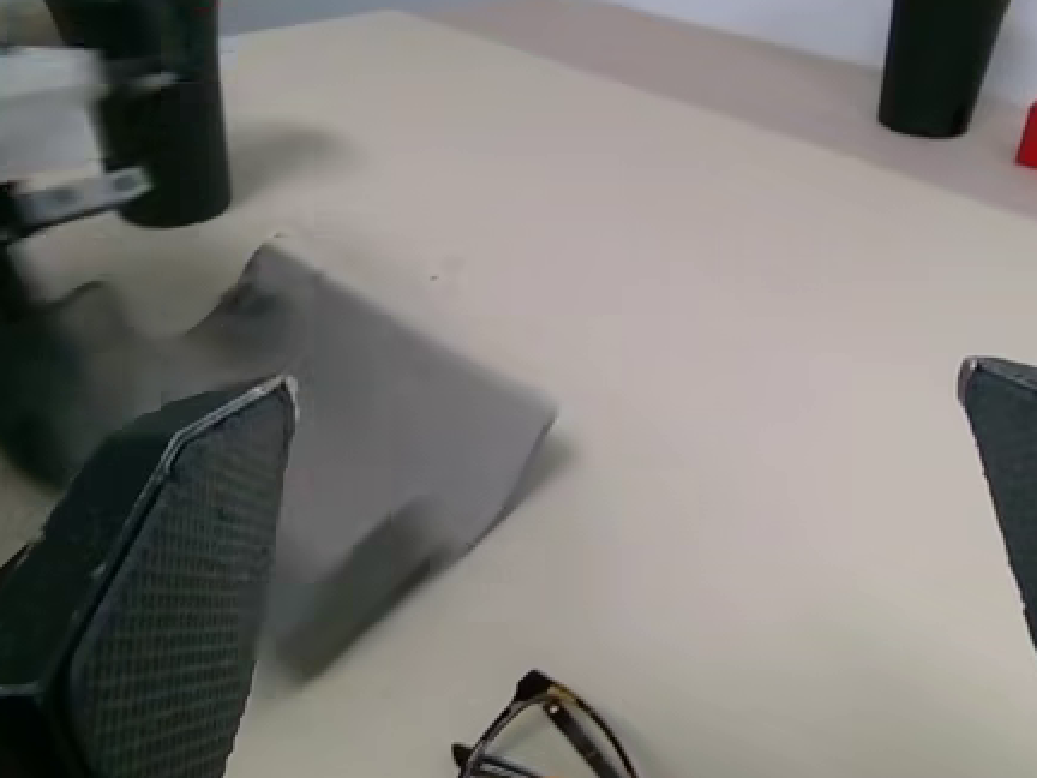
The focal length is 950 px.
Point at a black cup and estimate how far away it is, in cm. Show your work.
Location: (925, 87)
Edges: (892, 32), (995, 43)
Size in pixels = √((995 - 892)² + (43 - 32)²) = 104 px
Real size ≈ 6.4 cm
Depth = focal length · real size / size in pixels = 950 · 6.4 / 104 = 58.5 cm
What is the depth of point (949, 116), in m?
0.618
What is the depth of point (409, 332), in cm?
39.4
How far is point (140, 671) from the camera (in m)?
0.064
